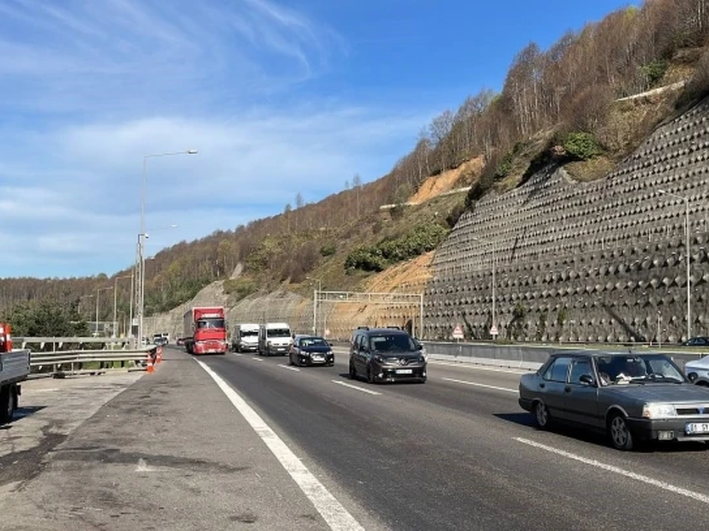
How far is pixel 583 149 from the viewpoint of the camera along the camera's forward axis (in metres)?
71.3

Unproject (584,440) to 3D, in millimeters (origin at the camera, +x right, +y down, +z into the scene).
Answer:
(3533, 2696, 12183)

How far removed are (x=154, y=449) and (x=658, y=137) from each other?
2234 inches

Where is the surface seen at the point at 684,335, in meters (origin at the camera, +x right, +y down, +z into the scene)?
(18.20, 3.85, 43.85)

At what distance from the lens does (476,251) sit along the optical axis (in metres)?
78.6

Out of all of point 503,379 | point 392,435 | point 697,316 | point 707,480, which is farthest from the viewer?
point 697,316

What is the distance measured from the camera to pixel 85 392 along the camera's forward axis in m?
22.1

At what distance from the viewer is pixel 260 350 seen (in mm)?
56578

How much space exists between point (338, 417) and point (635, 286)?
37.4 metres

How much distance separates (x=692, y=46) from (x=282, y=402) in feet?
234

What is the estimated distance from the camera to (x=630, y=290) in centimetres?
4881

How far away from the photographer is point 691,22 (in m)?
76.8

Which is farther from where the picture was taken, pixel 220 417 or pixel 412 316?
pixel 412 316

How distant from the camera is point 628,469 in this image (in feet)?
31.6

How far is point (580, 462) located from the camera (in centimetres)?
1013

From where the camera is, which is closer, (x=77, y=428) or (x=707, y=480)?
(x=707, y=480)

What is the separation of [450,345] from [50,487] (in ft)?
114

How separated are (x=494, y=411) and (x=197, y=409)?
6.46 m

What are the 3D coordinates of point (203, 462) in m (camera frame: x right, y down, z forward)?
(-1.98, 2.60, 10.28)

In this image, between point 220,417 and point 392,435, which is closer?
point 392,435

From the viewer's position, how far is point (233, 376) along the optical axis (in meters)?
29.4

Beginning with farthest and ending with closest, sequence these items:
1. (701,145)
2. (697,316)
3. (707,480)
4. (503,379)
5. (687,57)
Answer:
(687,57), (701,145), (697,316), (503,379), (707,480)

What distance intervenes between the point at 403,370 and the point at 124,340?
26670 millimetres
